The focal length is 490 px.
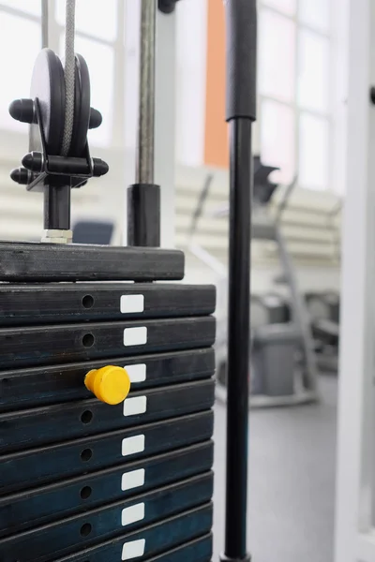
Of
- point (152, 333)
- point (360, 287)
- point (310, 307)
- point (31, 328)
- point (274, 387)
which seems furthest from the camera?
point (310, 307)

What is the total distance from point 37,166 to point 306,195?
14.0ft

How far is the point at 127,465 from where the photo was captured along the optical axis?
0.49 m

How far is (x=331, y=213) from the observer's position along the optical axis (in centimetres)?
464

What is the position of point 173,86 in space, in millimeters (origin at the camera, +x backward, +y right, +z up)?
(-762, -21, 304)

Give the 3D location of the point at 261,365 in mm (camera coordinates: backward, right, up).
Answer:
(-2602, 393, -453)

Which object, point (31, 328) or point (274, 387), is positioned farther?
point (274, 387)

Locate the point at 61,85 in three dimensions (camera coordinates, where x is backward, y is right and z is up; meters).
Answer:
(-0.47, -0.12, 0.19)

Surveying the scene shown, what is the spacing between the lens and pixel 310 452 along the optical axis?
1812 mm

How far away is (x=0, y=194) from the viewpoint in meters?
2.68

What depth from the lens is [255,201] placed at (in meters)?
2.61

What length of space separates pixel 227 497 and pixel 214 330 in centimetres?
20

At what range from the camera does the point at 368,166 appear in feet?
2.62

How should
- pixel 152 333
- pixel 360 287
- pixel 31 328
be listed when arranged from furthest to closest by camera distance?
pixel 360 287
pixel 152 333
pixel 31 328

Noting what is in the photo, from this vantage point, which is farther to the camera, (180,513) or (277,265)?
(277,265)

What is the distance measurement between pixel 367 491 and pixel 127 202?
60 cm

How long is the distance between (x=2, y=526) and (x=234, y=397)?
0.89 ft

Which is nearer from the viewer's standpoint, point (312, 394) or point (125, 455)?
point (125, 455)

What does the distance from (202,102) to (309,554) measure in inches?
129

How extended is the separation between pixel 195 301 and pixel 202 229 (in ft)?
10.4

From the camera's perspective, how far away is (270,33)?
14.8 feet

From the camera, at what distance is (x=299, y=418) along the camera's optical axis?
7.52ft

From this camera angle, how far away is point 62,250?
17.4 inches
